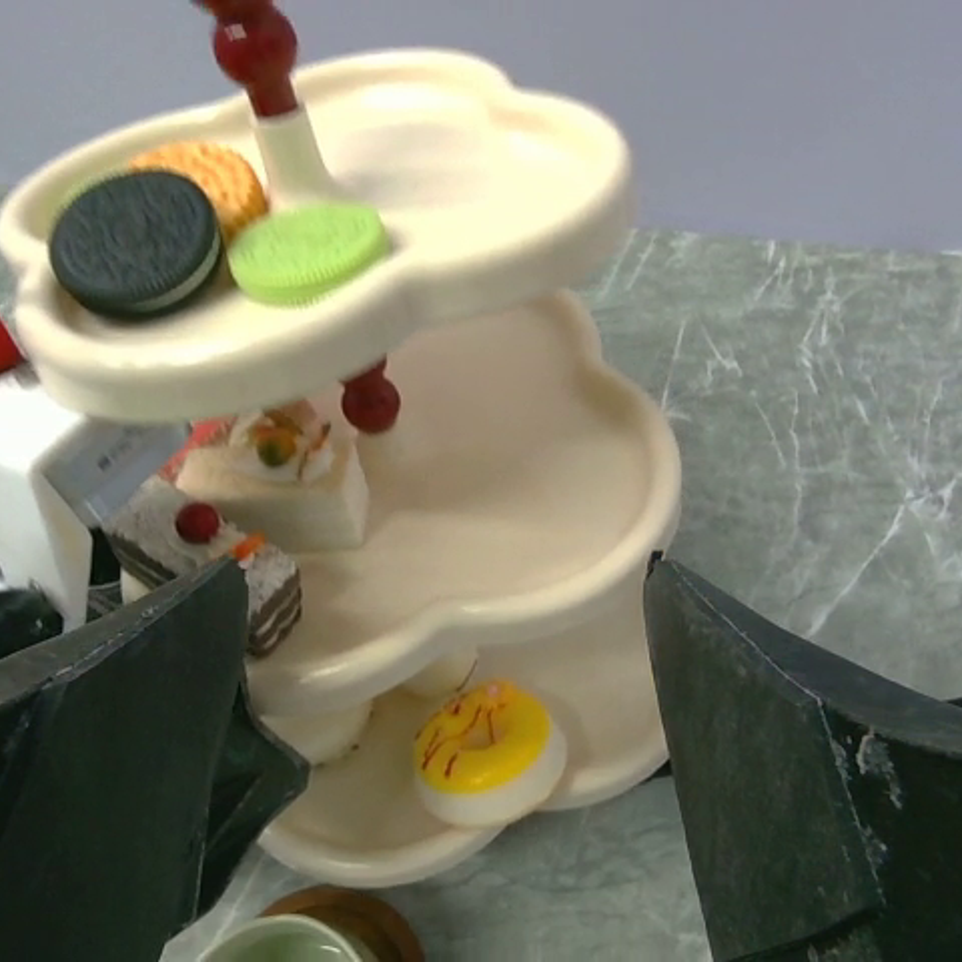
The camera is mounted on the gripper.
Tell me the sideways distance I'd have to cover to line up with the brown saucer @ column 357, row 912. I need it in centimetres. left by 5.4
